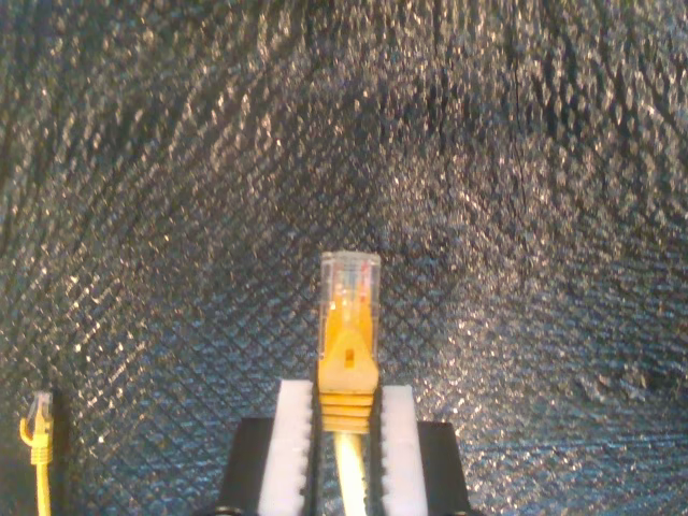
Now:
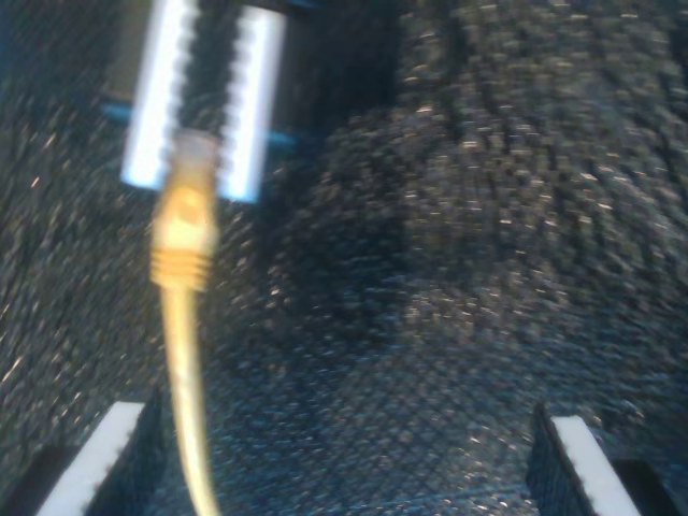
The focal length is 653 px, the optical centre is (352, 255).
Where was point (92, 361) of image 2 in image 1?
[113, 287]
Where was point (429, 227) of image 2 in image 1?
[480, 164]
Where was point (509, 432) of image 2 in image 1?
[546, 385]
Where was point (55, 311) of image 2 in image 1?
[72, 232]
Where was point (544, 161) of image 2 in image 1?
[614, 97]
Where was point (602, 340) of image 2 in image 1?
[654, 296]
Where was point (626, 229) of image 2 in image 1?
out of view
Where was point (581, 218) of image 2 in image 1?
[647, 163]
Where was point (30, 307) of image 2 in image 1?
[46, 227]
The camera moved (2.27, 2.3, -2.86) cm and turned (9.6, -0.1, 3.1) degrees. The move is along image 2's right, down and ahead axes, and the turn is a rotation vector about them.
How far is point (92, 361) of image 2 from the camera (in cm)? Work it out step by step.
Same point in image 1: (113, 287)
Lens distortion: small
Without the rotation = (113, 287) rotated by (-9.6, 0.1, -3.1) degrees = (114, 412)
Parallax in y = 412 - 361 = 51 px
Pixels from centre = 412 - 255 = 157 px
Depth = (focal length * move down - pixels from centre * move ahead) / parallax = (653 * 2.3 - 157 * (-2.86)) / 51 = (1501.9 - (-449.02)) / 51 = 1950.92 / 51 = 38.3 cm
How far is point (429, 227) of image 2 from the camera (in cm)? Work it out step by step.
Same point in image 1: (480, 164)
Lens distortion: small
Without the rotation = (480, 164) rotated by (-9.6, 0.1, -3.1) degrees = (478, 267)
Parallax in x = 478 - 429 = 49 px
Pixels from centre = 478 - 352 = 126 px
Depth = (focal length * move right - pixels from centre * move ahead) / parallax = (653 * 2.27 - 126 * (-2.86)) / 49 = (1482.31 - (-360.36)) / 49 = 1842.67 / 49 = 37.6 cm
